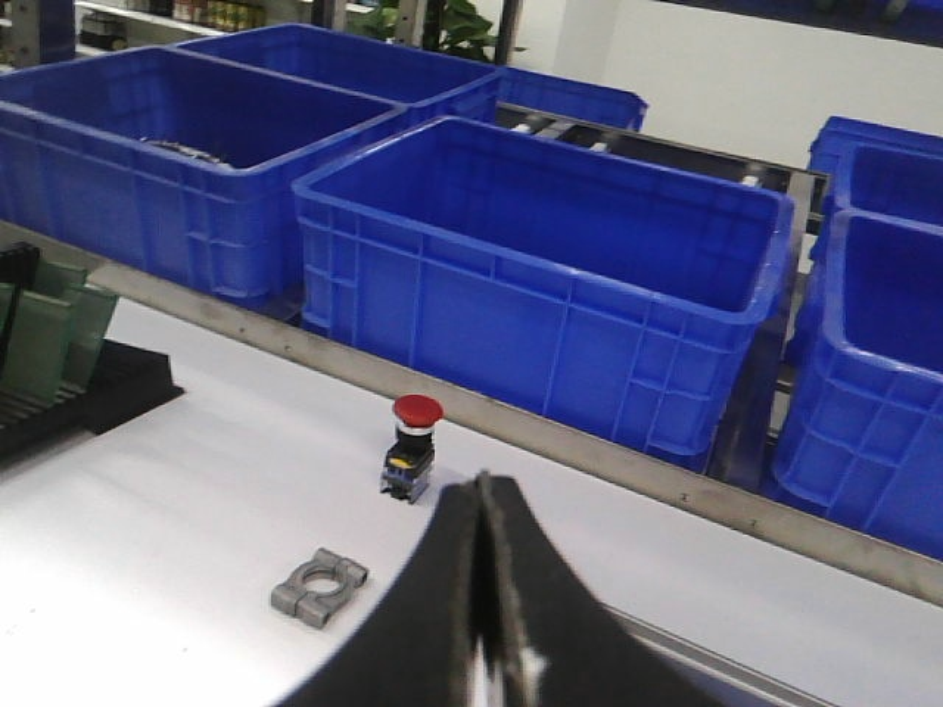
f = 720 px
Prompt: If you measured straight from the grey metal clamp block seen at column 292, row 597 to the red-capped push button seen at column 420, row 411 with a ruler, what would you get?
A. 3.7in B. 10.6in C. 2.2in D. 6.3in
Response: D

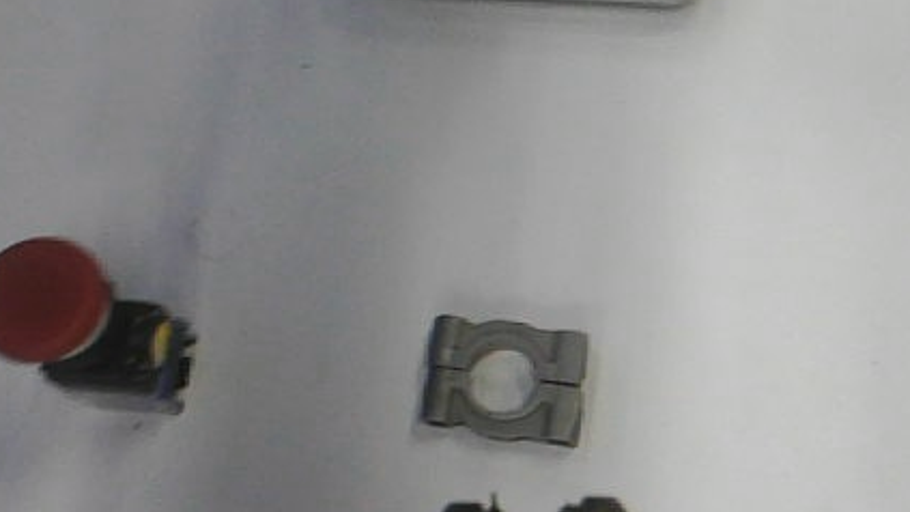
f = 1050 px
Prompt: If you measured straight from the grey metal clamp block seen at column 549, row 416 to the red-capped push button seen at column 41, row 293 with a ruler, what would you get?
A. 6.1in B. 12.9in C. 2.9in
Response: A

